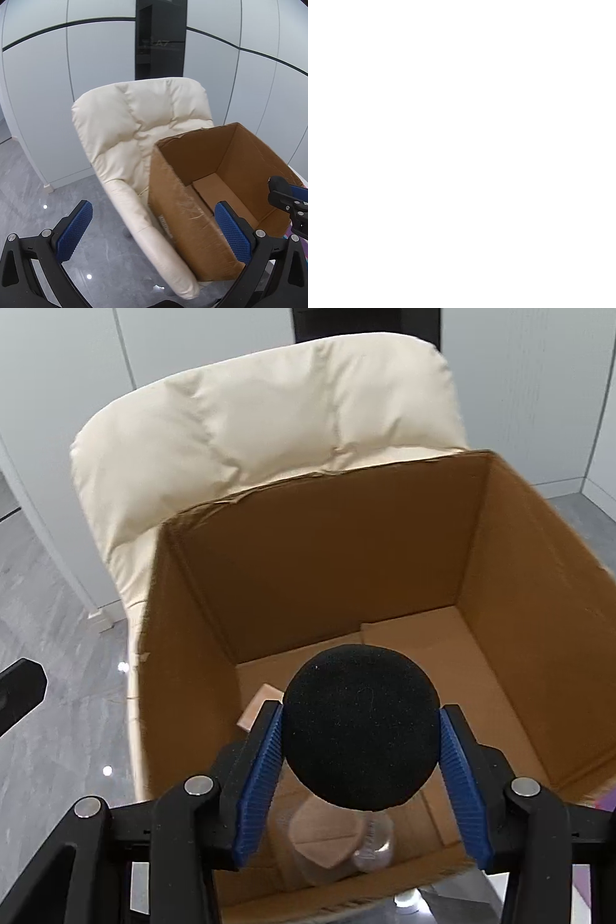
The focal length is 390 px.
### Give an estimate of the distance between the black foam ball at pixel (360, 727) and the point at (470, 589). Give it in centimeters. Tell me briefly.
Close to 35.0 centimeters.

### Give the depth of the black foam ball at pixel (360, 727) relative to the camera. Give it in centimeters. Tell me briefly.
Depth: 11.6 centimeters.

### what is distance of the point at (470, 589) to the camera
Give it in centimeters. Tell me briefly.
The camera is 41.5 centimeters from the point at (470, 589).

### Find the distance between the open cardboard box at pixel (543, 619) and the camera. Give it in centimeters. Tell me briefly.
It's about 28.7 centimeters away.

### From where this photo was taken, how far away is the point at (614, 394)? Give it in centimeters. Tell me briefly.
Around 87.6 centimeters.

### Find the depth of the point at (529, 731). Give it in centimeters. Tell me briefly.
Its depth is about 33.9 centimeters.

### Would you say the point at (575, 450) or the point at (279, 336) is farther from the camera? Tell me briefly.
It's the point at (575, 450).

